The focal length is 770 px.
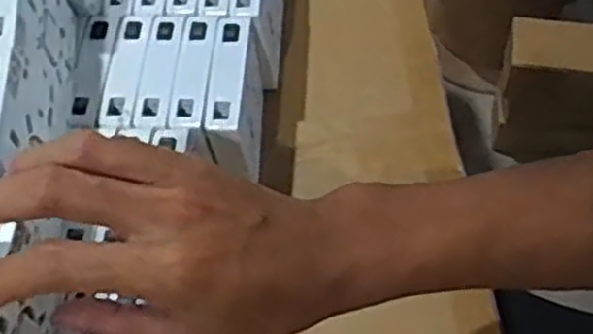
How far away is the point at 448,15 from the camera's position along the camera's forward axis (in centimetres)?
132.7

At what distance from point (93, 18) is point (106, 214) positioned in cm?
24.0

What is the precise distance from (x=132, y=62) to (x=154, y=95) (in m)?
0.031

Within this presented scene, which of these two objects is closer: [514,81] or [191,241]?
[191,241]

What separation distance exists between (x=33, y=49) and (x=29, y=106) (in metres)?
0.035

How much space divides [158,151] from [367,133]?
0.775ft

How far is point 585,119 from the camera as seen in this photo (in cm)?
121.8

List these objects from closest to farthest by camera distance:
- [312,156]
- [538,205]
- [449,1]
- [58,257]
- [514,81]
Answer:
[58,257], [538,205], [312,156], [514,81], [449,1]

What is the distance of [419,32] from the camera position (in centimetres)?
58.0

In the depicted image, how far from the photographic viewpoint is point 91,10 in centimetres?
50.4

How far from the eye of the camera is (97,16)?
506 millimetres

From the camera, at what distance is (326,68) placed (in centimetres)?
57.1

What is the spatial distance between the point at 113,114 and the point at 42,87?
51 millimetres

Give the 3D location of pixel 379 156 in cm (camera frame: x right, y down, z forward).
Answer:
(5.8, -0.7, 53.3)

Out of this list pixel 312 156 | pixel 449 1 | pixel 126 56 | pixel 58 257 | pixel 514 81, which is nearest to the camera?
pixel 58 257

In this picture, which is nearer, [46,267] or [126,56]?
[46,267]

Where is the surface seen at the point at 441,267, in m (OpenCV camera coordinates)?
(0.067, 0.046, 0.357)

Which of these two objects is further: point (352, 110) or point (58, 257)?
point (352, 110)

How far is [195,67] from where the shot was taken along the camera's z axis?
0.479m

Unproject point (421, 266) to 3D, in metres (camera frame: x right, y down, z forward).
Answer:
(0.057, 0.045, 0.351)

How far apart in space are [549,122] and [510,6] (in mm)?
203

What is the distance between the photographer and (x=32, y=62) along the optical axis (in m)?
0.418

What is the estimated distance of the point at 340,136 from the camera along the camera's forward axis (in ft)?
1.780
